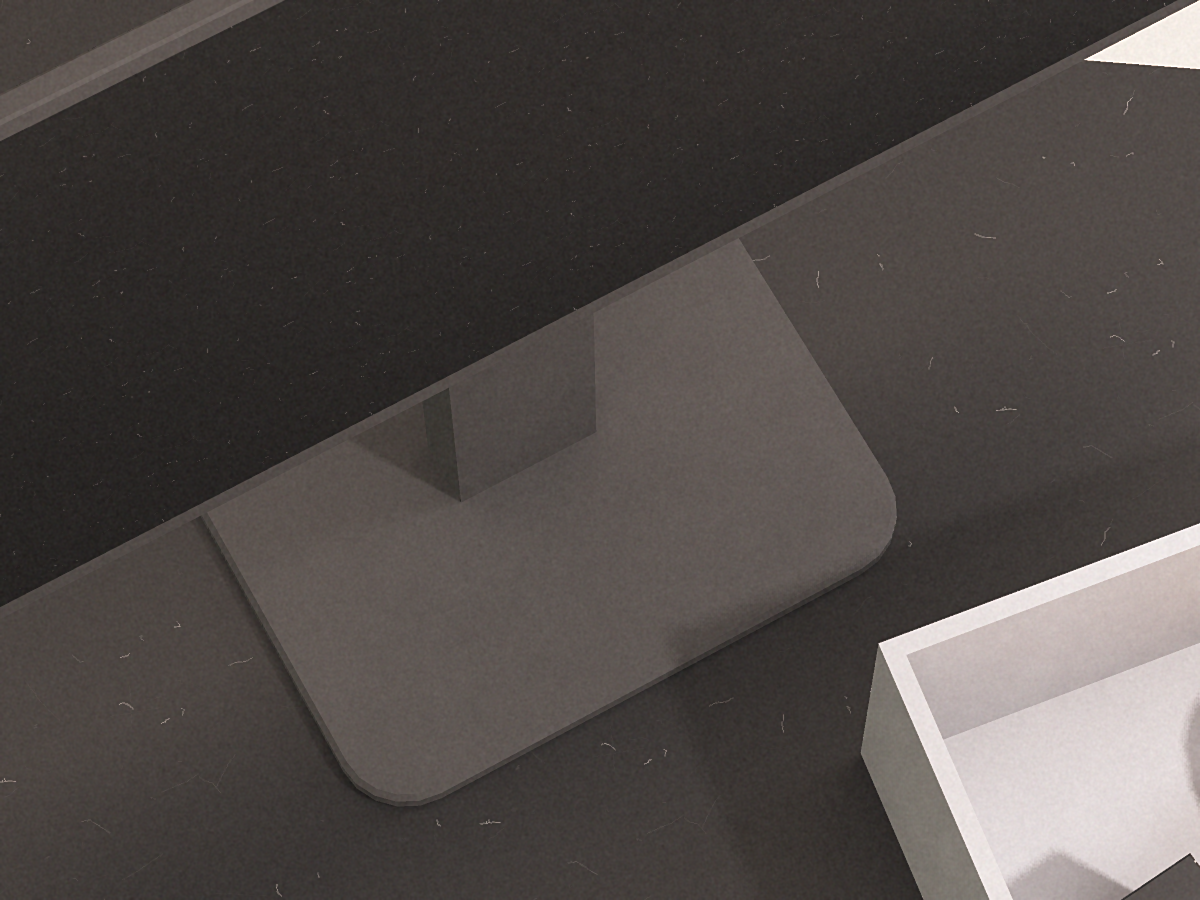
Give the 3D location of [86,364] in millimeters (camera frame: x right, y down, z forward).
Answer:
(-148, -25, 1265)

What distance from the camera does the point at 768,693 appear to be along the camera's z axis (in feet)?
5.061

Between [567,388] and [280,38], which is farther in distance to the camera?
[567,388]

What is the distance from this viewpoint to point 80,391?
4.197 ft

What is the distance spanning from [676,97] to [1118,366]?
32.3 centimetres

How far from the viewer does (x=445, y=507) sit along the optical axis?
1.558m

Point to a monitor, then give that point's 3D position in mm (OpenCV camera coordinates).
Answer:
[468,266], at (-40, -56, 1349)

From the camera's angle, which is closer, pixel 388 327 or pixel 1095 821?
pixel 388 327

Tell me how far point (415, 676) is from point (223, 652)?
0.070 meters

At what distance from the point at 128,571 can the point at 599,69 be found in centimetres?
36.7

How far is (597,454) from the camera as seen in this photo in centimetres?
156.5

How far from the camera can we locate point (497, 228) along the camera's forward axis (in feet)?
4.379

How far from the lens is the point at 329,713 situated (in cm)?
153.1

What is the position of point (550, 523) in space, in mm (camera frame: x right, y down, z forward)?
(-18, 26, 1556)

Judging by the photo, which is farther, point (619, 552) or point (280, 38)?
point (619, 552)

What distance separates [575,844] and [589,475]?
13.4 cm

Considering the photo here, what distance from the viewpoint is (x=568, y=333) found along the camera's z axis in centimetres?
147.0

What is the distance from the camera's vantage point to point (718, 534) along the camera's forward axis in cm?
155.4
